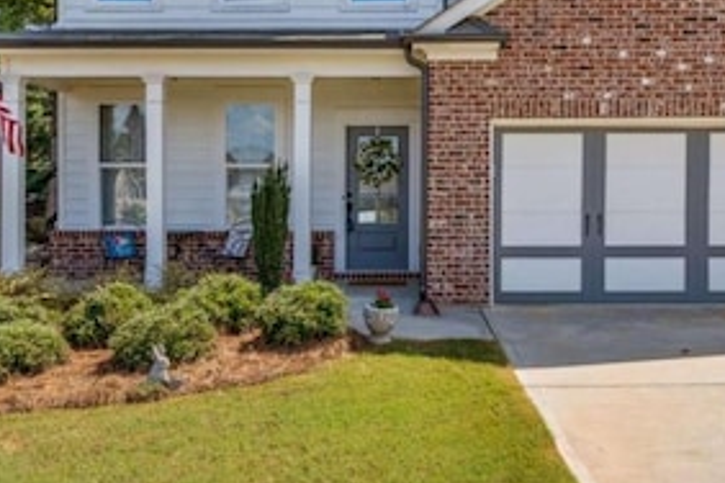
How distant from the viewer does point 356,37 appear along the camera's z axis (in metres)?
9.71

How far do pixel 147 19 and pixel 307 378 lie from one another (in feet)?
22.9

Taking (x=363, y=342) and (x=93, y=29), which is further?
(x=93, y=29)

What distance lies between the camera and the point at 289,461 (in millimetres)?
5040

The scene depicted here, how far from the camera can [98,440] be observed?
18.8 feet

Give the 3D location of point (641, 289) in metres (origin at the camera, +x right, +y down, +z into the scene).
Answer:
(3.64, 0.59, 9.54)

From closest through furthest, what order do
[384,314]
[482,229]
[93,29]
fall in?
[384,314]
[482,229]
[93,29]

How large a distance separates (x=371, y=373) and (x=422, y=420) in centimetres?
129

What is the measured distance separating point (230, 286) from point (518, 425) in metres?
4.11

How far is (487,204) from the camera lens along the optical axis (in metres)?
9.24

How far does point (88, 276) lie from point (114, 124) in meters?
2.38

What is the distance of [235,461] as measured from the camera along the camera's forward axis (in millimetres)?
5111

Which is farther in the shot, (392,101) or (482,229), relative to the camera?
(392,101)

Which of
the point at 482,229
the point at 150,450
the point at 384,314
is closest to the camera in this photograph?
the point at 150,450

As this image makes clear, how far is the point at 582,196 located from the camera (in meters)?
9.38

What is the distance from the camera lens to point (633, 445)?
5077mm

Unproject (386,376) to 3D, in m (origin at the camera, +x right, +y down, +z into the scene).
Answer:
(0.24, 1.15, 6.73)

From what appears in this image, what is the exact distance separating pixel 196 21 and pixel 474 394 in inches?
303

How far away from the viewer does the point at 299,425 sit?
5.69 metres

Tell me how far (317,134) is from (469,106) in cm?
332

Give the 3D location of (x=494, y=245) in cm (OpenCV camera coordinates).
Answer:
(173, 2, 955)

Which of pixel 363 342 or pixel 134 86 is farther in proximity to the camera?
pixel 134 86

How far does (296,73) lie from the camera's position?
32.6ft
